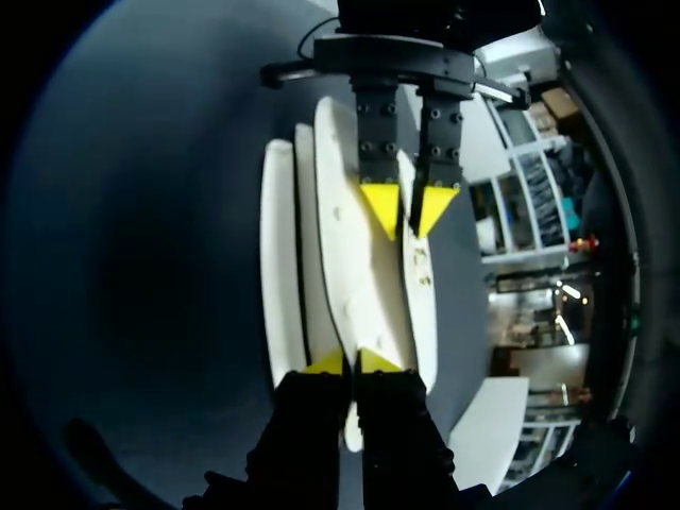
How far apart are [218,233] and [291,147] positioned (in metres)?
0.088

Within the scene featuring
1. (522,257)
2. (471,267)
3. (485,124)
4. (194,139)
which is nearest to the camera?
(194,139)

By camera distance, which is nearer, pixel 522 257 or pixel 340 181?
pixel 340 181

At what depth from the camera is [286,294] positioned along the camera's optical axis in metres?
0.138

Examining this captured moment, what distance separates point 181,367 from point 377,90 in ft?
0.600

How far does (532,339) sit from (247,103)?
15.018 feet

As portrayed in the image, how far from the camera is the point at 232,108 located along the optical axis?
12.4 cm

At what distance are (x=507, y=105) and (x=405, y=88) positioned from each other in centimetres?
354.6

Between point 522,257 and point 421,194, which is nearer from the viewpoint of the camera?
point 421,194

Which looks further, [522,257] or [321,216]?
[522,257]

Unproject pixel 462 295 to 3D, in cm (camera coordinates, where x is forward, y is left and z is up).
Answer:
(39.7, -21.7, -6.0)

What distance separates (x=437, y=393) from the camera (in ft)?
0.940

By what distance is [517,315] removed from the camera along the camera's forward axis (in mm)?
3160

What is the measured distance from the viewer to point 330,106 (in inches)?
4.91

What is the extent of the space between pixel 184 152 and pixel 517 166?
2.937 metres

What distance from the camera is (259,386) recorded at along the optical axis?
0.120 metres

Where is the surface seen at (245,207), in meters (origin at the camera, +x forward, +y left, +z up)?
(0.131, 0.067, 0.037)

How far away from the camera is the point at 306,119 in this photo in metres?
0.176

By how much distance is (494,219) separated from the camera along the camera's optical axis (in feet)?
7.688

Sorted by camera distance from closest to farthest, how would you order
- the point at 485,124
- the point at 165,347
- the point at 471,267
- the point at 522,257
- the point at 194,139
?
the point at 165,347 < the point at 194,139 < the point at 485,124 < the point at 471,267 < the point at 522,257

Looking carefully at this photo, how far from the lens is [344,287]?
4.28 inches

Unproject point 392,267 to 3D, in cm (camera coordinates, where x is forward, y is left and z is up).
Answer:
(14.6, -2.7, -0.2)

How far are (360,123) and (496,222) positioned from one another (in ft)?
9.404
